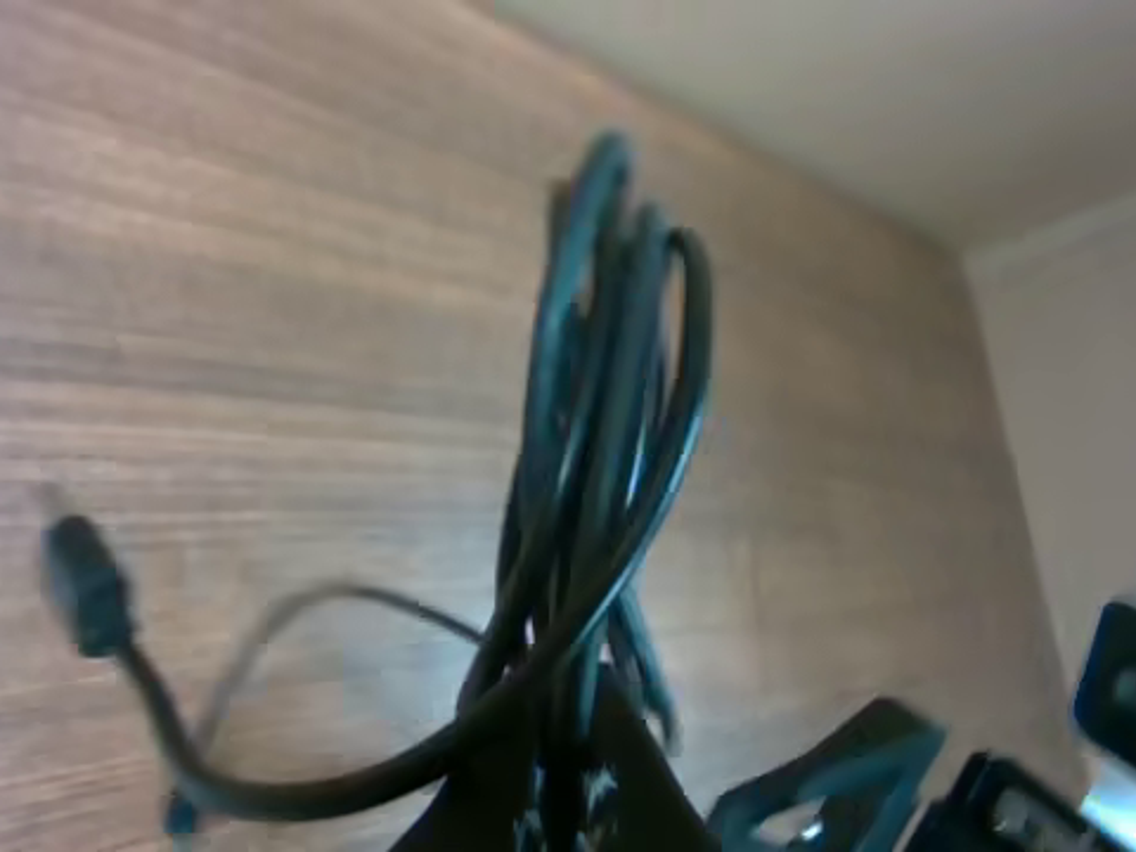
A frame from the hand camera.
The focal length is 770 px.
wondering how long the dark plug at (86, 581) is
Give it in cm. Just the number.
4.3
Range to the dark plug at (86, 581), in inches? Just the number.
9.1
